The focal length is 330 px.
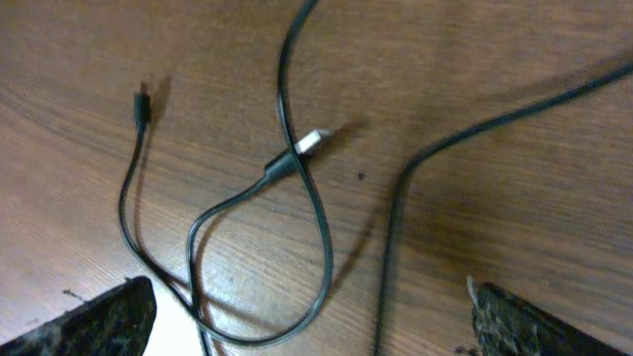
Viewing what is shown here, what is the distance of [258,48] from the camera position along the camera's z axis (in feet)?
0.545

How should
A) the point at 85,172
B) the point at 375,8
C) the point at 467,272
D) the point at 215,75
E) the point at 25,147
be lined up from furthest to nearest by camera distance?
the point at 25,147
the point at 85,172
the point at 215,75
the point at 375,8
the point at 467,272

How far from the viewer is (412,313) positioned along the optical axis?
0.124 meters

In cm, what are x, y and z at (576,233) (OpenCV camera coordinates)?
(8.4, 1.8, 10.7)

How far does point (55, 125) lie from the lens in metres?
0.229

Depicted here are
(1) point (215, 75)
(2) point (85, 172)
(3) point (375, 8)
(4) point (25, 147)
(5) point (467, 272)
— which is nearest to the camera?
(5) point (467, 272)

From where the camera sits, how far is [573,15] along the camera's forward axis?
114 millimetres

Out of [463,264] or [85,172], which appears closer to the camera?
[463,264]

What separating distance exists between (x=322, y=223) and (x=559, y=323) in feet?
0.290

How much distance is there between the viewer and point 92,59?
0.724 feet

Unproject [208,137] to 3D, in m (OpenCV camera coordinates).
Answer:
(-0.056, -0.021, 0.172)

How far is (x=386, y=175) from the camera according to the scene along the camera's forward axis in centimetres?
13.4

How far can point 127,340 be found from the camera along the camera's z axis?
0.082 metres

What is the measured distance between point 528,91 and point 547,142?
1.9cm

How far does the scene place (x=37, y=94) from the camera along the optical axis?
9.55 inches

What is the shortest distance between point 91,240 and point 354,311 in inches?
6.54

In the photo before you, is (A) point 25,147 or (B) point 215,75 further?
(A) point 25,147

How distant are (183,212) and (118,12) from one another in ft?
0.482

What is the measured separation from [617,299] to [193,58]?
20.8 cm

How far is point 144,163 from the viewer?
0.189 meters

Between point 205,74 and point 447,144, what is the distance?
0.130 meters

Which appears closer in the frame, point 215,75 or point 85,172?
point 215,75

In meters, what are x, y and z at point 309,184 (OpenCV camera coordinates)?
(-0.003, 0.003, 0.146)
